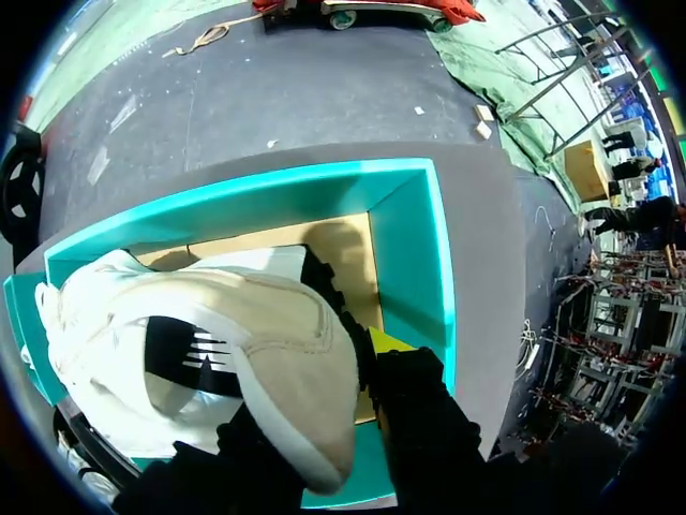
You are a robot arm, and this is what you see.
Depth-wise, which is further back, the point at column 185, row 202 or the point at column 497, row 275? Reply in plain English.
Answer:
Of the point at column 185, row 202 and the point at column 497, row 275, the more distant from the viewpoint is the point at column 497, row 275.
Depth-wise, which is further back, the point at column 384, row 285 or the point at column 169, row 202? Reply in plain English.
Answer:
Of the point at column 384, row 285 and the point at column 169, row 202, the more distant from the viewpoint is the point at column 384, row 285.
How far is the point at column 493, row 119 from where the picture was taken, in mm? Reply in plain English.
Answer:
Measured from the camera, the point at column 493, row 119 is 1225 mm away.
Report the depth value at the point at column 483, row 92. Measure in mm. Reply in plain English.
Answer:
The z-distance from the camera to the point at column 483, row 92 is 1160 mm.
Give the depth of the point at column 460, row 104 relative to the camera. Measure in mm. Reply in plain English.
Answer:
The camera is separated from the point at column 460, row 104 by 1178 mm.
